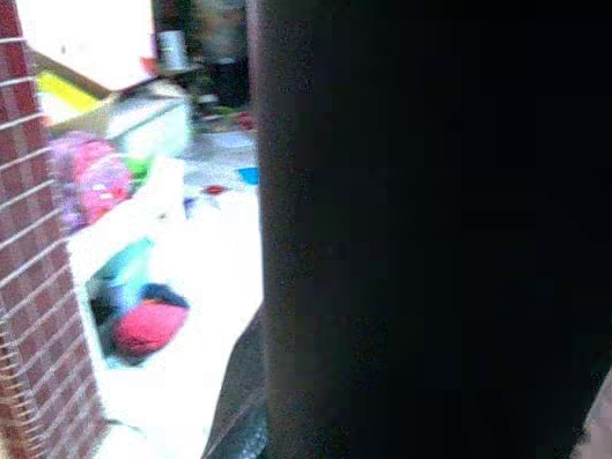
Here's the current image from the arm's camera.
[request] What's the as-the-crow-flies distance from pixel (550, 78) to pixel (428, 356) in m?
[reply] Roughly 0.039 m
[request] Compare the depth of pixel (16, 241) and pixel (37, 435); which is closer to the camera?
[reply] Pixel (16, 241)
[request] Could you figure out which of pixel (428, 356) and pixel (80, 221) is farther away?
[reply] Pixel (80, 221)
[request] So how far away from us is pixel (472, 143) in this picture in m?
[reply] Roughly 0.057 m
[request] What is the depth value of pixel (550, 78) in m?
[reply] Roughly 0.053 m
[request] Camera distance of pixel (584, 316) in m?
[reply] Roughly 0.060 m
